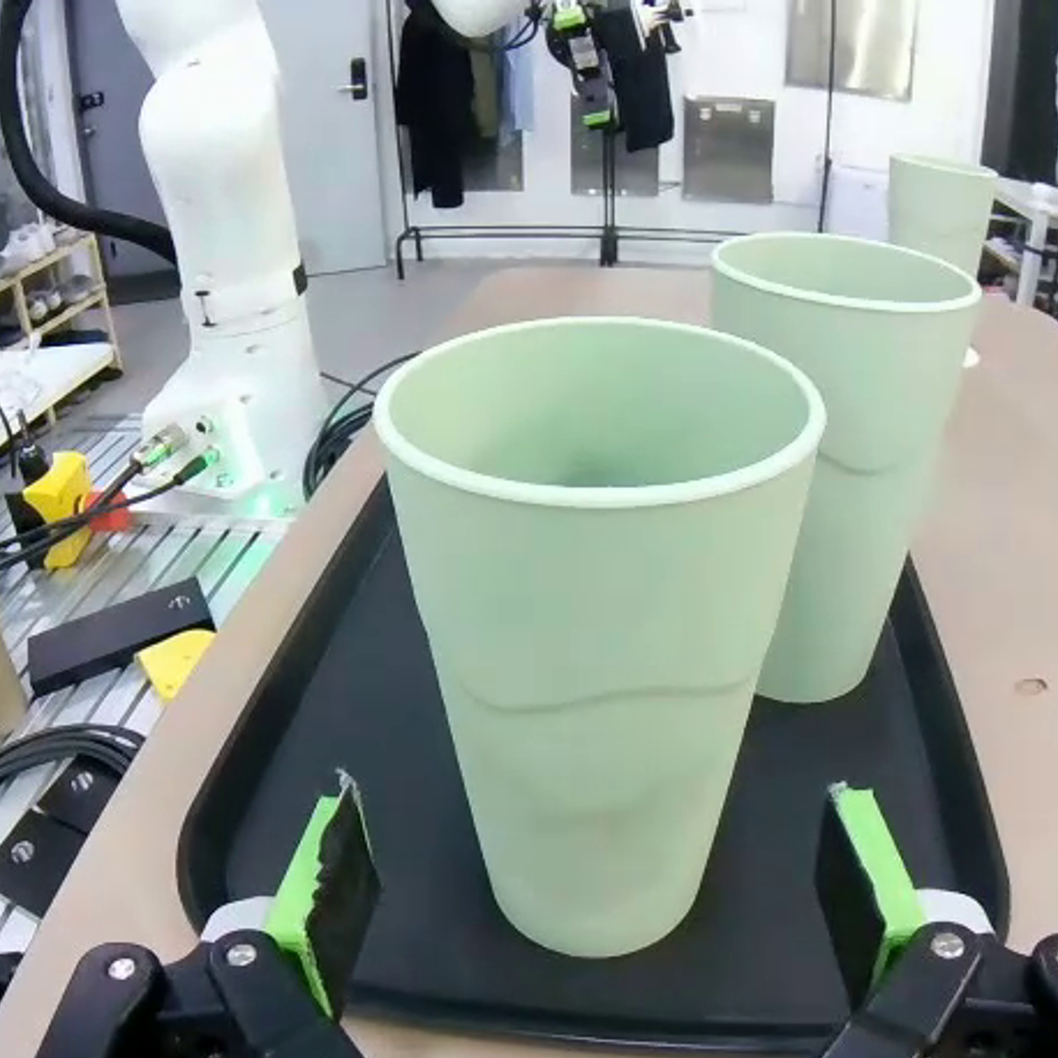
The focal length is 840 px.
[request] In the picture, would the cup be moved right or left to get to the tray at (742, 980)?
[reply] Right.
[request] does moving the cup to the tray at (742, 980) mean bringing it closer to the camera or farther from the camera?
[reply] Farther.
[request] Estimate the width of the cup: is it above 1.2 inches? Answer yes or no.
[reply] Yes.
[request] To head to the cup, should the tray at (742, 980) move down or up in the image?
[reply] Up.
